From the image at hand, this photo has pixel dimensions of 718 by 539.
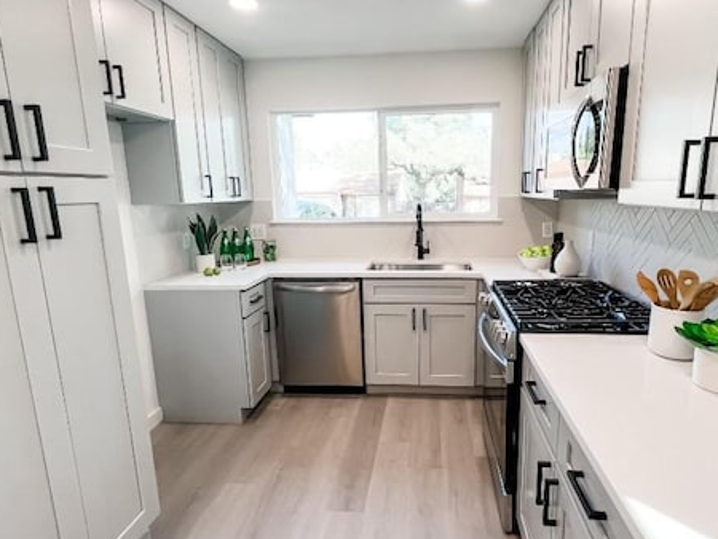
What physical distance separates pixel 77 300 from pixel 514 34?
9.54 ft

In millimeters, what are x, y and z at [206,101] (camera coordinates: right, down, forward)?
(-970, -1097, 2908)

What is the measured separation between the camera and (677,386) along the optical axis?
3.54 ft

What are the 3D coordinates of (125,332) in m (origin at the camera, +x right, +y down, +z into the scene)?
(-0.82, 0.22, 1.63)

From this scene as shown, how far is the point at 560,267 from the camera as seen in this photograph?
8.44 feet

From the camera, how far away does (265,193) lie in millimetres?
3629

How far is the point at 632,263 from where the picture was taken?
1.94m

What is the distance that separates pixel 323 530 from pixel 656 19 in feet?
7.41

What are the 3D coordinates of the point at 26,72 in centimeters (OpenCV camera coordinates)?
(-89, -54, 126)

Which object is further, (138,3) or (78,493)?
(138,3)

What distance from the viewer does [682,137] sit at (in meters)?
1.07

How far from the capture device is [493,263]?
3171 millimetres

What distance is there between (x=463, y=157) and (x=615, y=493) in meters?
2.97

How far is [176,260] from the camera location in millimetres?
3101

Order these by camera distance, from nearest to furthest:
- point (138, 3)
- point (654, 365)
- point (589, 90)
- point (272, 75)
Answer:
point (654, 365) < point (589, 90) < point (138, 3) < point (272, 75)

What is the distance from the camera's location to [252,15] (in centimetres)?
257

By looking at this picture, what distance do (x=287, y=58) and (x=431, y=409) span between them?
111 inches

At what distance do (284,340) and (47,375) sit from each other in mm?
1841

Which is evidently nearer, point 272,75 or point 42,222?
point 42,222

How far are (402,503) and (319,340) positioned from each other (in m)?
1.29

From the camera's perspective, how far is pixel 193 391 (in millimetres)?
2867

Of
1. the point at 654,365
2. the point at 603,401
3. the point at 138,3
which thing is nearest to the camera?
the point at 603,401

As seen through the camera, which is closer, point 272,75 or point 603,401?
point 603,401
